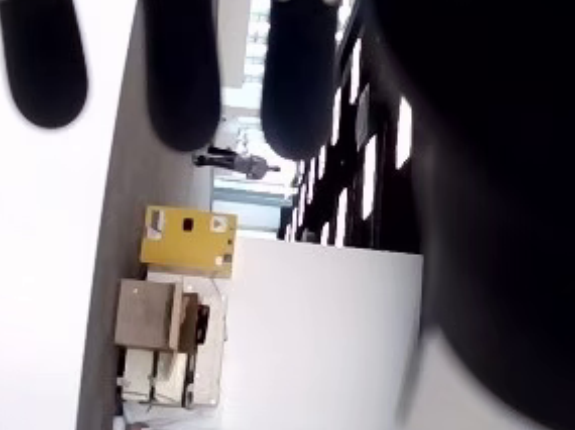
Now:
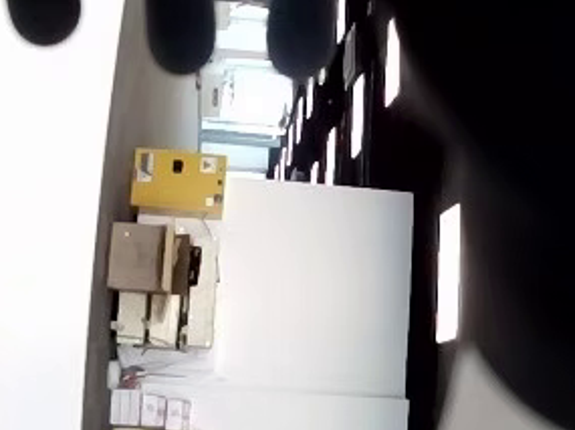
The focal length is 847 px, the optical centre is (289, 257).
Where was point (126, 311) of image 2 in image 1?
[132, 368]
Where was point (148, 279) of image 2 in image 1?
[155, 337]
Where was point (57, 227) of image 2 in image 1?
[50, 297]
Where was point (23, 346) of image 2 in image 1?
[12, 412]
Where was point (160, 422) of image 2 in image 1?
out of view
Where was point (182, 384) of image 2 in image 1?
out of view
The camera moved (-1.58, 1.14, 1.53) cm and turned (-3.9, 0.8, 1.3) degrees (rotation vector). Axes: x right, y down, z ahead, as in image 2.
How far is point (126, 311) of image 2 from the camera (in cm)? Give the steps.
In image 1: (132, 368)
Lens distortion: small
Corrected for the turn = (132, 368) rotated by (3.9, -0.8, -1.3) degrees = (123, 314)
Disparity in x = 123 − 126 = -3 px, too small to triangulate
Depth ≈ 357.5 cm
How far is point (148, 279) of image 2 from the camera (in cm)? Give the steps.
In image 1: (155, 337)
Lens distortion: small
Corrected for the turn = (155, 337) rotated by (3.9, -0.8, -1.3) degrees = (145, 282)
Disparity in x = 145 − 148 = -3 px, too small to triangulate
Depth ≈ 349.5 cm
